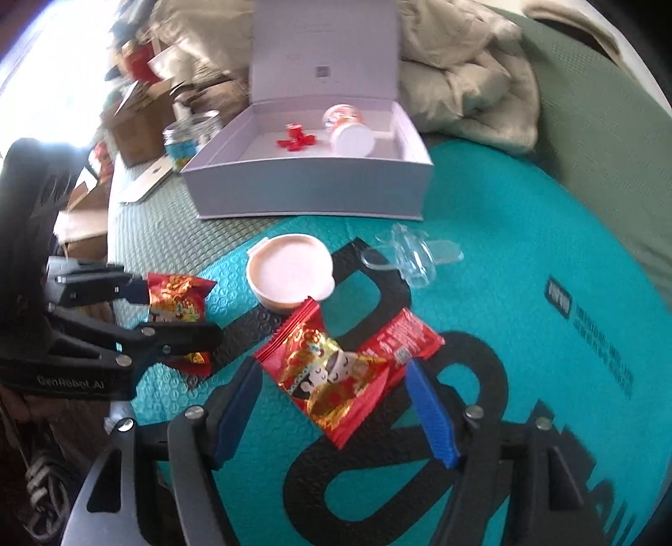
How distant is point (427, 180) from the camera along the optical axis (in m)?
0.189

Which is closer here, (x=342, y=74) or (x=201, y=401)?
(x=201, y=401)

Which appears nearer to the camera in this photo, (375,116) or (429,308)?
(429,308)

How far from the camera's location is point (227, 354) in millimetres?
155

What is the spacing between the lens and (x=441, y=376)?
0.490 ft

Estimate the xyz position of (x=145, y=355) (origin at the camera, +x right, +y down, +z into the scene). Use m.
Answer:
(-0.086, 0.030, 0.091)

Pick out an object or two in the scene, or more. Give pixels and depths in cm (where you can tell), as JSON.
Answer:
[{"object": "beige blanket", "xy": [462, 63]}, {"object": "red ketchup sachet", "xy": [403, 336], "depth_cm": 16.1}]

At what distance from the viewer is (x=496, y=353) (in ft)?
0.511

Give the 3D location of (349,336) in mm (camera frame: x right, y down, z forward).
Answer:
(10, 31, 167)

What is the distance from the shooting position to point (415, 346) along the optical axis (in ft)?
0.510

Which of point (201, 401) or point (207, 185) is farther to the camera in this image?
point (207, 185)

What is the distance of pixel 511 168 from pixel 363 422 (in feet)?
1.371

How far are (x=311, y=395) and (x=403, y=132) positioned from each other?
294 mm

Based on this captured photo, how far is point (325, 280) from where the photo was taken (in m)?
0.165

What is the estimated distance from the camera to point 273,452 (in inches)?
4.89

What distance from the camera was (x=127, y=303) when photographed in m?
0.183

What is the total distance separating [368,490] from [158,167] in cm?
47.0

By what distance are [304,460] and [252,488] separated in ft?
0.122
